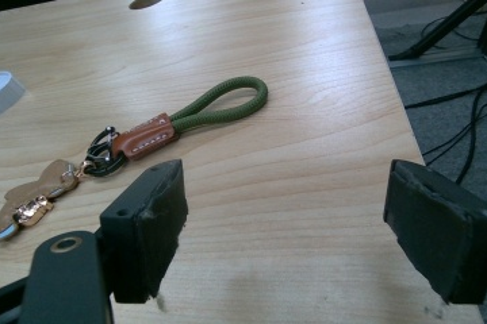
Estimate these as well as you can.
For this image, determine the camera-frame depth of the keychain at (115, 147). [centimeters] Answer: 17.6
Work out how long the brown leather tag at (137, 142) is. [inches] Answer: 1.5
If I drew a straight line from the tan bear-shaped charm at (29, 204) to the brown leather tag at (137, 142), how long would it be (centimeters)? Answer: 6.9
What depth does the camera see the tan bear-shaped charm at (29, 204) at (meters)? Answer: 0.167
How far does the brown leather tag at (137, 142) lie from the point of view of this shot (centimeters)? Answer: 17.5
